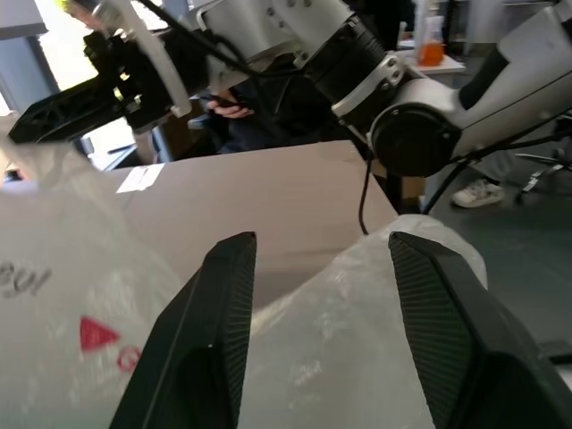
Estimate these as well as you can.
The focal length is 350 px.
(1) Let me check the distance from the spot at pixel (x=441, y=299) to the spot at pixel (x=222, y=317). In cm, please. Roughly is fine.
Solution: 4 cm.
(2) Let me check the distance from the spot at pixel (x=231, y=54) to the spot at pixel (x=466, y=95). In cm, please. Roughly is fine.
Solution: 18 cm.
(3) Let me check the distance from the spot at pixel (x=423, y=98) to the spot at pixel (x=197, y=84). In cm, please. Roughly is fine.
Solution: 16 cm.
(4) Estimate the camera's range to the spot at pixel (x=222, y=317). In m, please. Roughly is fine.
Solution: 0.06 m.
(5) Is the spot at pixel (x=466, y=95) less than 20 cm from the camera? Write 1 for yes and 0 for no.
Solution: 0
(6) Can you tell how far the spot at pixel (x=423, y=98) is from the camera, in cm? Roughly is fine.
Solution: 26 cm.
